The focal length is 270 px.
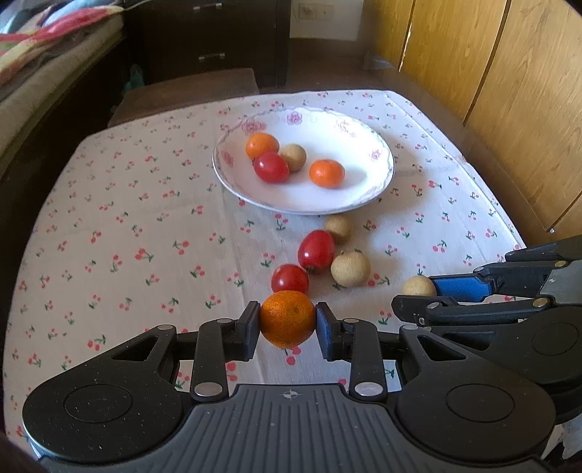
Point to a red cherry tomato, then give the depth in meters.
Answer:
(271, 167), 0.256 meters

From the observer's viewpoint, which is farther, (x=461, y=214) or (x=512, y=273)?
(x=461, y=214)

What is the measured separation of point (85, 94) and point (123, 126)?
0.765 feet

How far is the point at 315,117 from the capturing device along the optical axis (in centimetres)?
32.2

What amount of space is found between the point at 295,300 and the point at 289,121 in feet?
0.853

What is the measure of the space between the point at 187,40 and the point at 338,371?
3.360 feet

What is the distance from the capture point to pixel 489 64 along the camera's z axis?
0.480 metres

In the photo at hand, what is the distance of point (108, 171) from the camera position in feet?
0.968

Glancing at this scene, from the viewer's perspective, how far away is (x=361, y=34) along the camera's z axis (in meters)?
1.065

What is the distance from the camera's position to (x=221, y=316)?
0.200 m

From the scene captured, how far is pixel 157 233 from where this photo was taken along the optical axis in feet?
0.791

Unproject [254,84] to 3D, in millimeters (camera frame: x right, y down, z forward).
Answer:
(-66, -298, 436)

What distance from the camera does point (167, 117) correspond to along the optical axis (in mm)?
374

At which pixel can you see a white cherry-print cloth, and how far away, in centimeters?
[127, 203], 26.1 centimeters

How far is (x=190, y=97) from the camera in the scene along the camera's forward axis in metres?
0.410

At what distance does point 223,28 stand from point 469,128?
34.45 inches

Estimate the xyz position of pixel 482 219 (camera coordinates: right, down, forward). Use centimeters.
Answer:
(22.7, -3.1, 26.2)

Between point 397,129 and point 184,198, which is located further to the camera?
point 397,129

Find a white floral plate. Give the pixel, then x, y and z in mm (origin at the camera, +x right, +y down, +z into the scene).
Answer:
(363, 152), at (85, -108, 295)

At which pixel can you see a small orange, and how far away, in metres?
(287, 318), 0.139 metres

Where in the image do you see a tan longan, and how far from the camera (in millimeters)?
(418, 285), 173 millimeters
